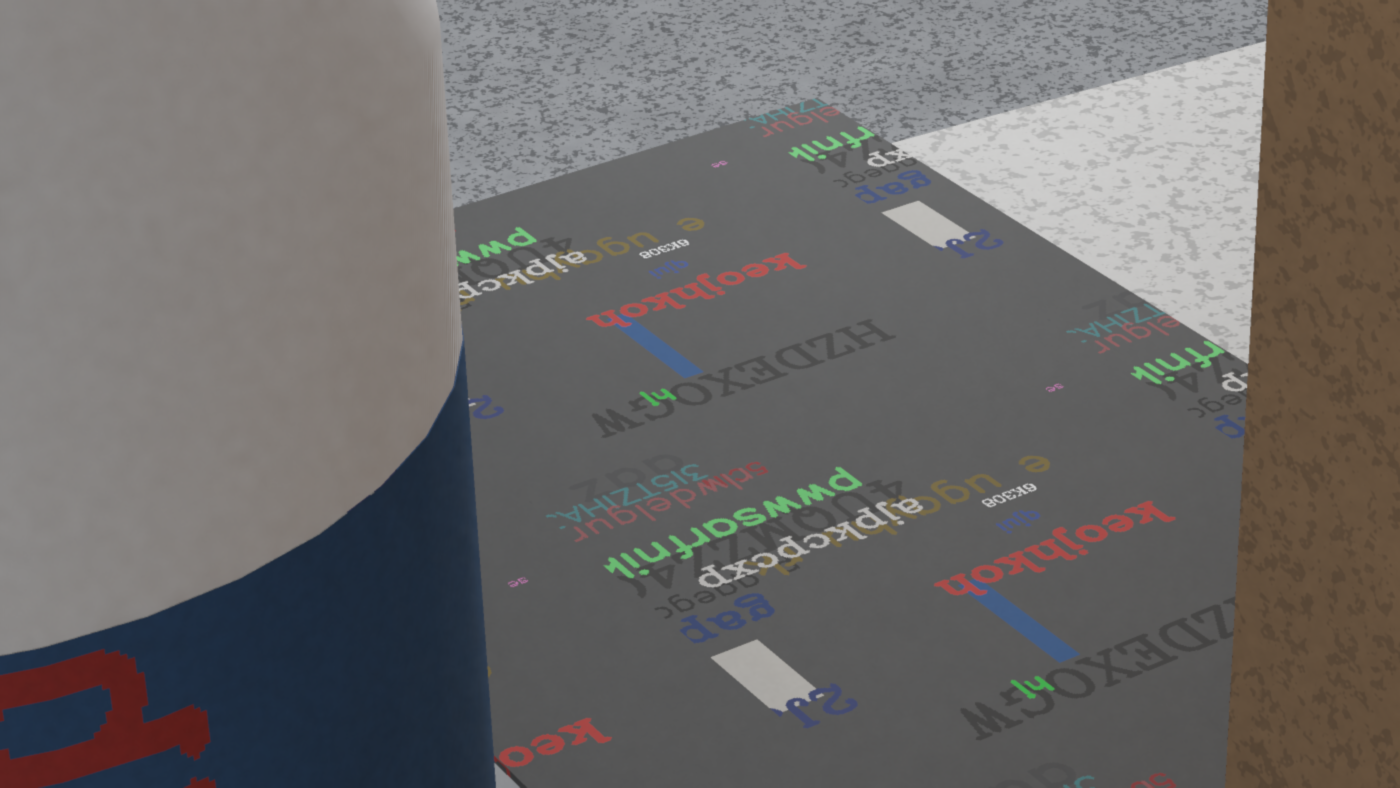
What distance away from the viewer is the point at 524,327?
18.26 inches

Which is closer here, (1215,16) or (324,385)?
(324,385)

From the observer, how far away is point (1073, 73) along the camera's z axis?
2.290m

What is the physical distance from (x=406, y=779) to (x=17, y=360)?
0.145ft

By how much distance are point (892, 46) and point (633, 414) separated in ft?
6.264

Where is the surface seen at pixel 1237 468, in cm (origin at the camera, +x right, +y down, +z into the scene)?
(6.5, 0.9, 42.8)

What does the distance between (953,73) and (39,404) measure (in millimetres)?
2130

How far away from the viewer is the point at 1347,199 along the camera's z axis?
10.11 inches

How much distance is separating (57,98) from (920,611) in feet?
0.761

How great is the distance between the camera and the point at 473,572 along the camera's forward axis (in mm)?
224

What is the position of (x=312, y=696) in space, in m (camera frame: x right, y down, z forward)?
(-0.022, 0.017, 0.205)

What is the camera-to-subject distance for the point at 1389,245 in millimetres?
255

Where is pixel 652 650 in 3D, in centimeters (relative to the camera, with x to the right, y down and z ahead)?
(-0.5, 2.9, 39.8)

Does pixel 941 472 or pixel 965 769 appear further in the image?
pixel 941 472

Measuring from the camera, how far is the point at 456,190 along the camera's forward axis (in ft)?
7.122

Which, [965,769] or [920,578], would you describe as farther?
[920,578]

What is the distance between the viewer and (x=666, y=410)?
0.444 m

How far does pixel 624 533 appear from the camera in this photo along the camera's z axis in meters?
0.419

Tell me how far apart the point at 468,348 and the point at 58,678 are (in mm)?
267

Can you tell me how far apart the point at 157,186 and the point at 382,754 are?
43 millimetres

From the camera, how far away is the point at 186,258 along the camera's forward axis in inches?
7.33

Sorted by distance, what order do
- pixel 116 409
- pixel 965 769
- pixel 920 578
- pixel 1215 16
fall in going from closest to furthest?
pixel 116 409 < pixel 965 769 < pixel 920 578 < pixel 1215 16

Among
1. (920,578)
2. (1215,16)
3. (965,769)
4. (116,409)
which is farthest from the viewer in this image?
(1215,16)
